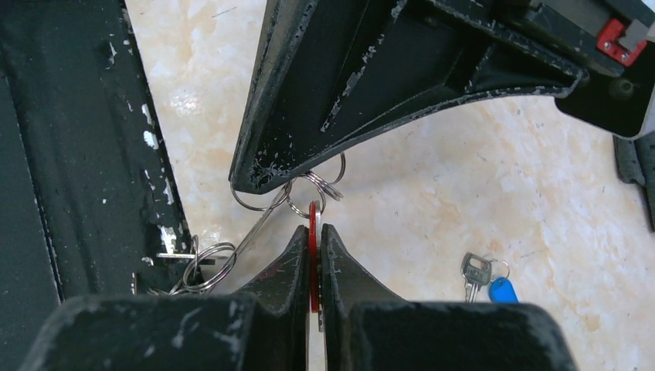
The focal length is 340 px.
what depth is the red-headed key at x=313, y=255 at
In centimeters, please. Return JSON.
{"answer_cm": 10.9}

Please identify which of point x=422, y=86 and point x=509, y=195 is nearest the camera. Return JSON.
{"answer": "point x=422, y=86"}

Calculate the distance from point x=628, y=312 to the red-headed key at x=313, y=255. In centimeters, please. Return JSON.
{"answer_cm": 33.7}

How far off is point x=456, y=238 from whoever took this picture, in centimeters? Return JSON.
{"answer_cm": 25.0}

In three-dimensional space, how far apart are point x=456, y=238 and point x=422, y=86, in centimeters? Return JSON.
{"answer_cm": 17.0}

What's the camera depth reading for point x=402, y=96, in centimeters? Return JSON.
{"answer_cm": 11.0}

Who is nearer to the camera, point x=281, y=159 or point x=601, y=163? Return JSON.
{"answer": "point x=281, y=159"}

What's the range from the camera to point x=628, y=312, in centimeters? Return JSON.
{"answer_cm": 29.1}

